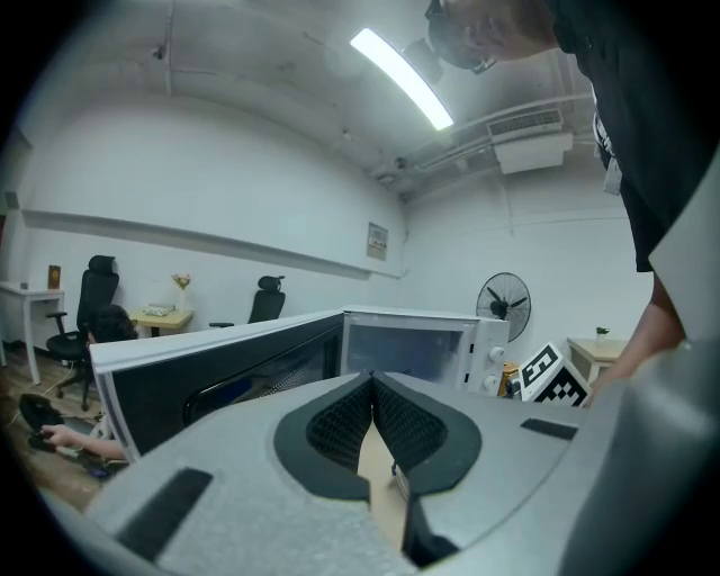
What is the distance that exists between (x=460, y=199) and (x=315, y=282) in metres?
2.535

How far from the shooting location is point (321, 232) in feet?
6.613

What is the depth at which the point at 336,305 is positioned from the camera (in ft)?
7.525

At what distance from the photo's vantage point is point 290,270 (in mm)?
1870

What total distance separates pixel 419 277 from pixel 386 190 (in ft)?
5.382

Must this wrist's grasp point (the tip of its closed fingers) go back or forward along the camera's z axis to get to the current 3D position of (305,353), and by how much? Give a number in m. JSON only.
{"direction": "forward", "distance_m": 0.081}

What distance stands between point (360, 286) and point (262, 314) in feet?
4.727

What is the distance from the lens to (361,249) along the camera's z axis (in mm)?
2449

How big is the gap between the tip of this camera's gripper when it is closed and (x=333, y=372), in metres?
0.237

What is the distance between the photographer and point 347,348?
1.164 feet

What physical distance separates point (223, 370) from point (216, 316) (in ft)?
6.211

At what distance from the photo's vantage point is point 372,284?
2.681m

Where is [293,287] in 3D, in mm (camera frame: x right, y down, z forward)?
(-819, -10, 1895)

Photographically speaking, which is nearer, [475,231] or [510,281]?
[510,281]

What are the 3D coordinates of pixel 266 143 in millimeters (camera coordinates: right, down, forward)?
(-1117, -1665, 1441)

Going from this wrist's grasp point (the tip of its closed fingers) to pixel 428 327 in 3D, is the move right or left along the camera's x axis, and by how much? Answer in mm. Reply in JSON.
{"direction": "right", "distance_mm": 135}

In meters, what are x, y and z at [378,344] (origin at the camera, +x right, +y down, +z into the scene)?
(0.055, 0.209, 0.609)

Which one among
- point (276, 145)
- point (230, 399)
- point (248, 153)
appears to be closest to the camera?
point (230, 399)

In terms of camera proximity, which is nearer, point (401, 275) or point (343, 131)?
point (343, 131)

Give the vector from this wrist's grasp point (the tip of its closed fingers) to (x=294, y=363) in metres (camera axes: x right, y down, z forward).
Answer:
(-0.082, 0.028, 0.057)

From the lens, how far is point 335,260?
217.7 centimetres

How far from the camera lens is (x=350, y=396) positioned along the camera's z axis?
0.262 ft

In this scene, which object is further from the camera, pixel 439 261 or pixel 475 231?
pixel 439 261

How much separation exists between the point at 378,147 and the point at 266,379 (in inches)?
111.46

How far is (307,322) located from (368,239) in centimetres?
246.9

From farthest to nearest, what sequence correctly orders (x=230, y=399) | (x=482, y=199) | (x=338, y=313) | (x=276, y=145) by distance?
(x=482, y=199) → (x=276, y=145) → (x=338, y=313) → (x=230, y=399)

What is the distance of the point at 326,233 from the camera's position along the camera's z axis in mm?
2066
